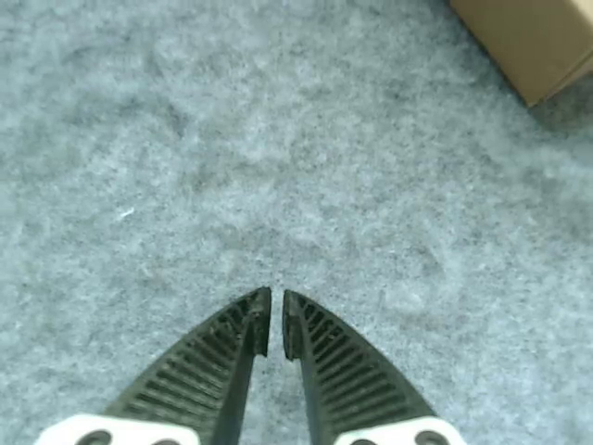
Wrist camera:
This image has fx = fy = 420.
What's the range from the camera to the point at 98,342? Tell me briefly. In camera coordinates, the point at 98,342 has a depth of 14 cm.
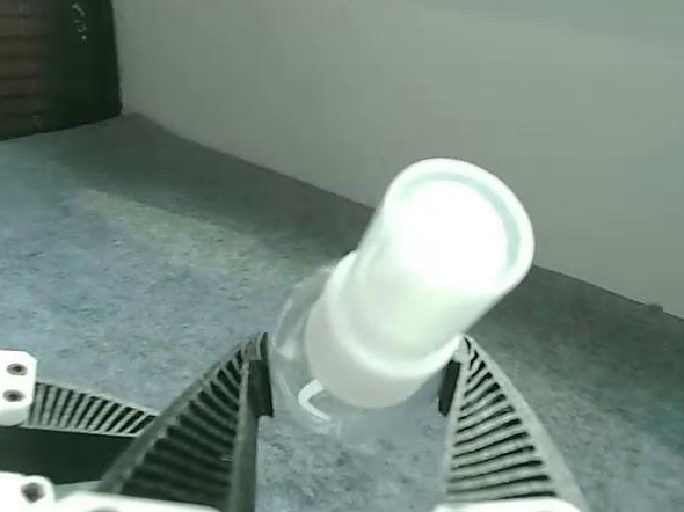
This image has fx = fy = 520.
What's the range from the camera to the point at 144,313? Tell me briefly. In camera coordinates, the point at 144,313 has a depth of 38 cm.
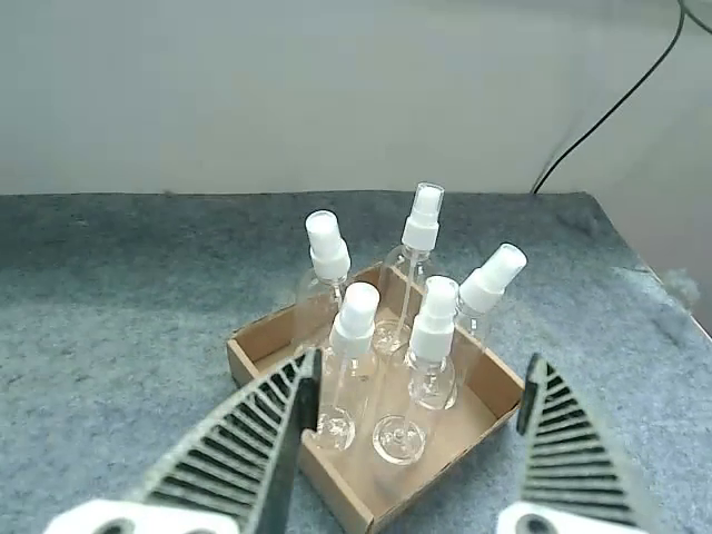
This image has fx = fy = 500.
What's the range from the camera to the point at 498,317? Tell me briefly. In camera coordinates, the point at 498,317 has a depth of 45 cm.
